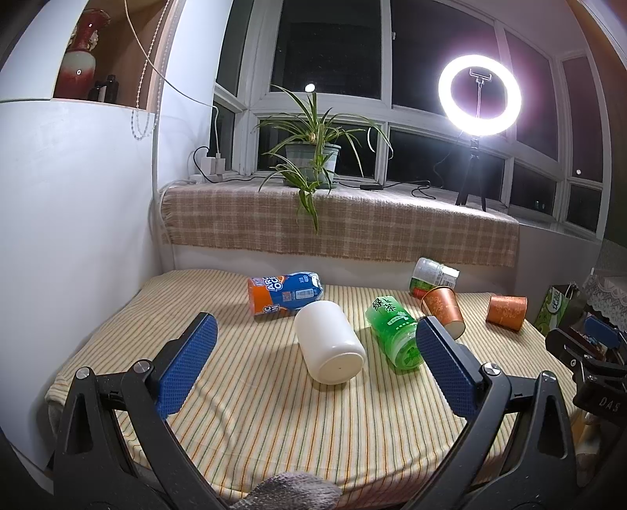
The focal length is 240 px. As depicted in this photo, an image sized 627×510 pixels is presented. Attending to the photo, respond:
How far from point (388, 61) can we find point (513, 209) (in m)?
1.106

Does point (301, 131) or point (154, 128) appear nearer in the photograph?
point (154, 128)

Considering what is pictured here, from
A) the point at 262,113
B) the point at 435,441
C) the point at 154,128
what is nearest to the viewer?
the point at 435,441

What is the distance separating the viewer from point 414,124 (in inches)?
40.79

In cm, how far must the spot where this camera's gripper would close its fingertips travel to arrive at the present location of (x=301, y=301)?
27.4

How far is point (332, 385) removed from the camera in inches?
10.71

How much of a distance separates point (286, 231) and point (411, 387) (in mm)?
381

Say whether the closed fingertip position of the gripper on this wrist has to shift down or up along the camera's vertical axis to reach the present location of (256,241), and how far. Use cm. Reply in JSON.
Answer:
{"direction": "up", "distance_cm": 5.6}

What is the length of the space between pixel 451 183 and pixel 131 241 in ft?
4.593

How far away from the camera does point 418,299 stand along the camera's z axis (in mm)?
495

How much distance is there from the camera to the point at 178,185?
54.3cm

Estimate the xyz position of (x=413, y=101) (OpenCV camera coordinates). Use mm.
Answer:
(522, -782, 1003)

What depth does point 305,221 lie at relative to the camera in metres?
0.502

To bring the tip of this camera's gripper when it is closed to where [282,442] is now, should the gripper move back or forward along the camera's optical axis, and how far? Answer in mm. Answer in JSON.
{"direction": "forward", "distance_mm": 56}

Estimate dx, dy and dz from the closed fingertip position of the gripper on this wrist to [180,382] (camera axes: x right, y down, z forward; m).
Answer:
(-0.047, 0.012, -0.063)

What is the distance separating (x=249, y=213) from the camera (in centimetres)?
50.1

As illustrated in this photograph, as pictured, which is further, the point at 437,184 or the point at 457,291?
the point at 437,184

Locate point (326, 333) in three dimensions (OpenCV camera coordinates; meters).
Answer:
(0.015, 0.099, 0.278)

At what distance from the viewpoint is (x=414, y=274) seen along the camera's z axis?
47.3cm

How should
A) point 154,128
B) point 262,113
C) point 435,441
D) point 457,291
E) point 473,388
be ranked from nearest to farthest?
1. point 473,388
2. point 435,441
3. point 154,128
4. point 457,291
5. point 262,113

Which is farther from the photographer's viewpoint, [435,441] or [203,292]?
[203,292]

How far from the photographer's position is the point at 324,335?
0.276m

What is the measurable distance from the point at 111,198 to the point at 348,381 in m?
0.530

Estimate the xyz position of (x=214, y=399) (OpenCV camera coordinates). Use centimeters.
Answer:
(-11.7, 17.5, 22.6)

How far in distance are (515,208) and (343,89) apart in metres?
1.219

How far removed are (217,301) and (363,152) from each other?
1018 mm

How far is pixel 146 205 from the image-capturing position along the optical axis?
0.470m
